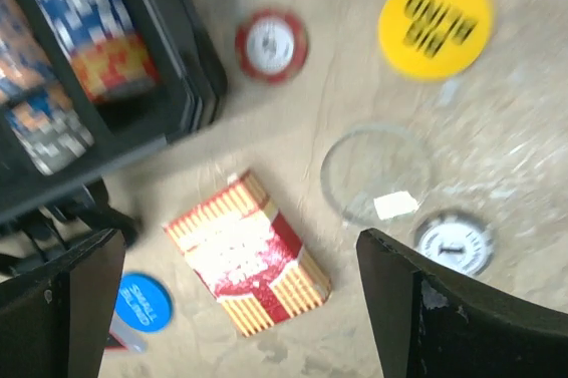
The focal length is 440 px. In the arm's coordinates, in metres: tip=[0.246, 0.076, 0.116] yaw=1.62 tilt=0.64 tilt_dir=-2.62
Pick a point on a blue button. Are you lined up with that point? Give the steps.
Blue button: pixel (144, 303)
Going straight down, the gripper lands at: (306, 156)
Offset right in the image ~ -0.116 m
Offset up in the image ~ -0.120 m
Image right, in the arm's axes = (cos(yaw), sin(yaw)) = (cos(1.62), sin(1.62)) = (-0.049, 0.999)
Image up, in the arm's axes = (-sin(yaw), cos(yaw)) = (-0.999, -0.049)
Move = offset right * image right + offset up * image up = -0.116 * (-0.049, 0.999) + (-0.120) * (-0.999, -0.049) = (0.126, -0.110) m
Target = tip + move = (0.246, 0.076) + (0.126, -0.110) = (0.372, -0.034) m
Distance to move = sqrt(0.126**2 + (-0.110)**2) = 0.167 m
Lined up (within 0.02 m)? 0.167 >= 0.02, so no
